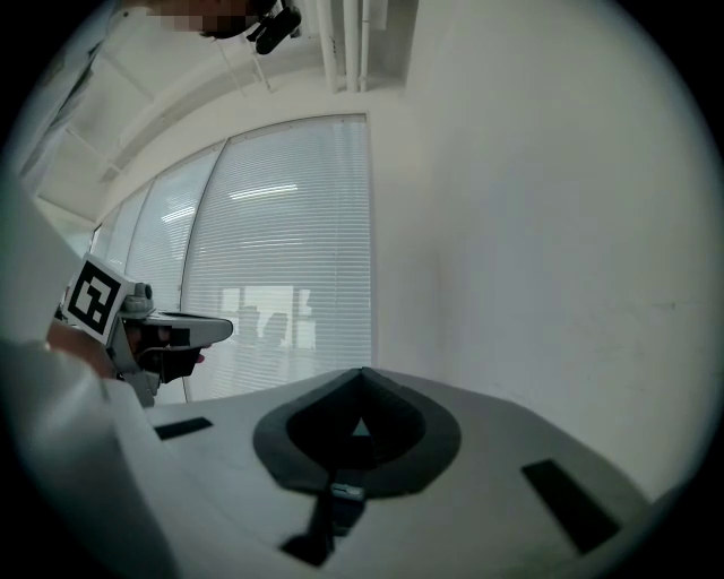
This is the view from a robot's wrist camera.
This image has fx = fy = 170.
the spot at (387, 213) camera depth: 705 mm
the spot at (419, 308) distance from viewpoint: 648 mm
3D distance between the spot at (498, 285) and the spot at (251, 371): 944 mm
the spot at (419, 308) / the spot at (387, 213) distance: 425 mm
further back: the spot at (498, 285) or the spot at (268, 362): the spot at (268, 362)
